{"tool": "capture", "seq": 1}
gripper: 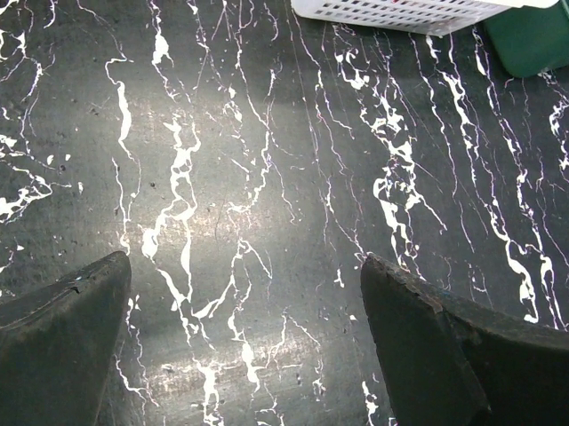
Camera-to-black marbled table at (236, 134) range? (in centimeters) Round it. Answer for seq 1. 32
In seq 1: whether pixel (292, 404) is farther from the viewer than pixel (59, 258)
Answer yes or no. yes
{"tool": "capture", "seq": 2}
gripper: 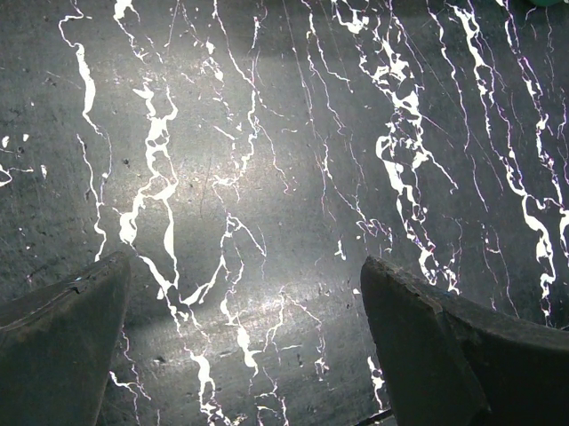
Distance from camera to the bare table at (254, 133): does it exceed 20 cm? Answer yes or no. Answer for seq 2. yes
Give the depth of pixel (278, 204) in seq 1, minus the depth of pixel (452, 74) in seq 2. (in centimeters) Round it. -5
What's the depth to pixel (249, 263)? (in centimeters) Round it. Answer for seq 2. 28
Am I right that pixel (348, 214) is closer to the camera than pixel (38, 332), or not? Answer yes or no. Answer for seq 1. no
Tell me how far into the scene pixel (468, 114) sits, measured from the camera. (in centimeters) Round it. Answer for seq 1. 44
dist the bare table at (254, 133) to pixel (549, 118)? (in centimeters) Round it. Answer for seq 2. 33
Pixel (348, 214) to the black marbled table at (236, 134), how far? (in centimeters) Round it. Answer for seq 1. 12
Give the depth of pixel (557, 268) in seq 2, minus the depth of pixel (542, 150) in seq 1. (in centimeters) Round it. -8
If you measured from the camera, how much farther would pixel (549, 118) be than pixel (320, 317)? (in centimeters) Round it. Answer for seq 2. 13
